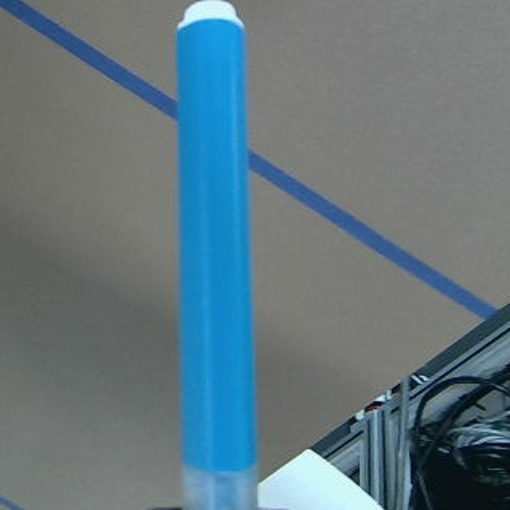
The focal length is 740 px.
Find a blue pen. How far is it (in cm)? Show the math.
Position in the image: (216, 314)
Endpoints: (181, 269), (250, 268)
Span in pixels = √((250 − 181)² + (269 − 268)²) = 69 px
Physical span ≈ 1.3 cm
Distance = focal length × physical span / span in pixels = 740 × 1.3 / 69 = 13.9 cm
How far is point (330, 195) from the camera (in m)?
0.384
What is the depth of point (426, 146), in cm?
35.7
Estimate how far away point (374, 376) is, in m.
0.435
